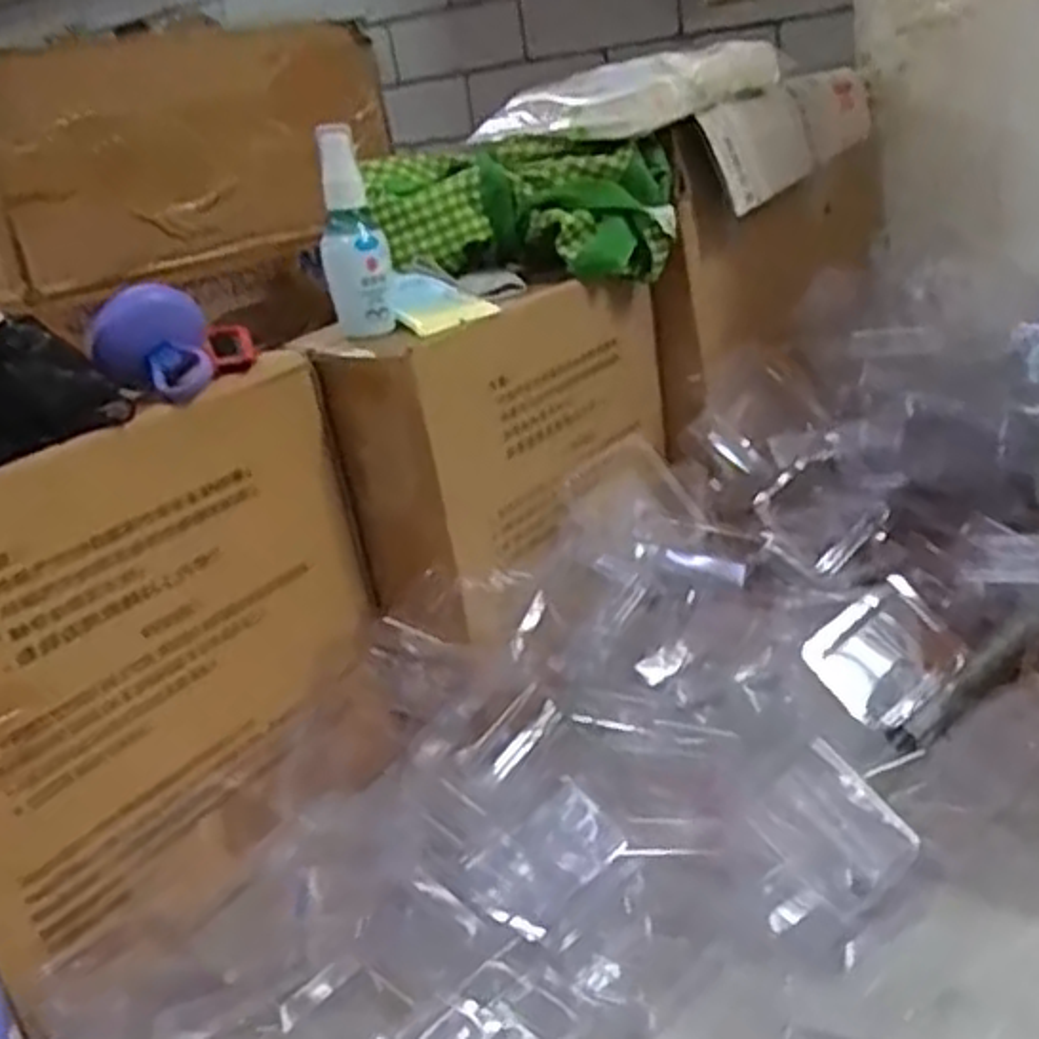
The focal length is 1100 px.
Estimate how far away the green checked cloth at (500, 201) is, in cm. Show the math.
Edge pixels: (370, 209), (675, 209)
Physical size ≈ 21.2 cm
Size in the image = 675 - 370 = 305 px
Distance = focal length · physical size / size in the image = 1100 · 21.2 / 305 = 76.5 cm
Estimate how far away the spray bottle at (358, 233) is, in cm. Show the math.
Edge pixels: (328, 123), (371, 338)
Physical size ≈ 12.9 cm
Size in the image = √((371 - 328)² + (338 - 123)²) = 219 px
Distance = focal length · physical size / size in the image = 1100 · 12.9 / 219 = 64.8 cm
